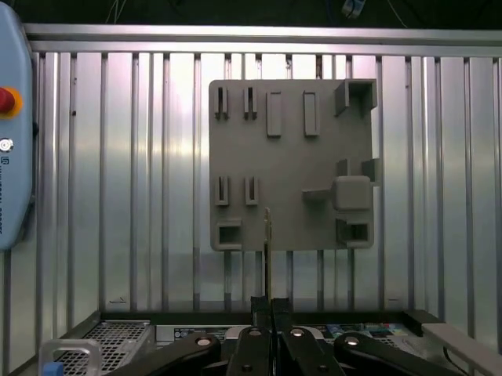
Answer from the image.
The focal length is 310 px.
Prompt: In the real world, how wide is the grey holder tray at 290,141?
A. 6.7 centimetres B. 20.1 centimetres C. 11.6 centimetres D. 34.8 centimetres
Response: B. 20.1 centimetres

